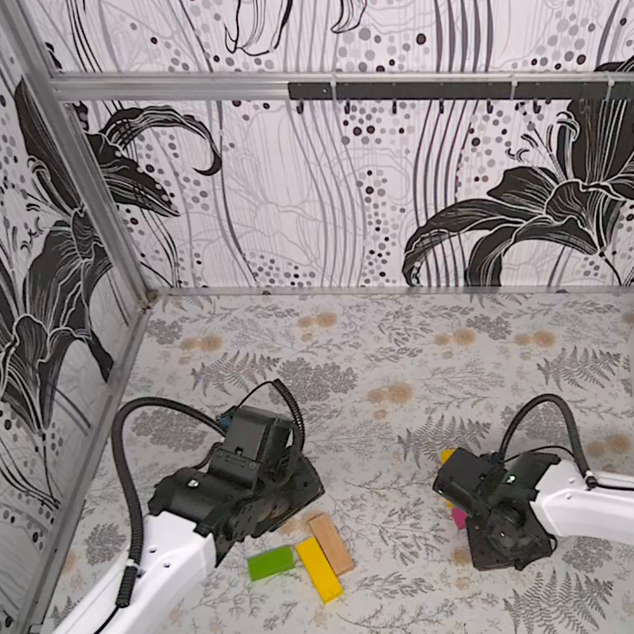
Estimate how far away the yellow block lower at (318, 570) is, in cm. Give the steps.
Edges: (302, 541), (335, 600)
Physical size ≈ 9.4 cm
Size in pixels = √((335 - 302)² + (600 - 541)²) = 68 px
Focal length ≈ 630 px
Depth = focal length · physical size / size in pixels = 630 · 9.4 / 68 = 87.1 cm
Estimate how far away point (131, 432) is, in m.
1.038
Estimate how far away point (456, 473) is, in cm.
72.2
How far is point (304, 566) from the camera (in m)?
0.887
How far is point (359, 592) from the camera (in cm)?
87.3
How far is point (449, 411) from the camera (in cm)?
106.4
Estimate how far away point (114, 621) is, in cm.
46.2
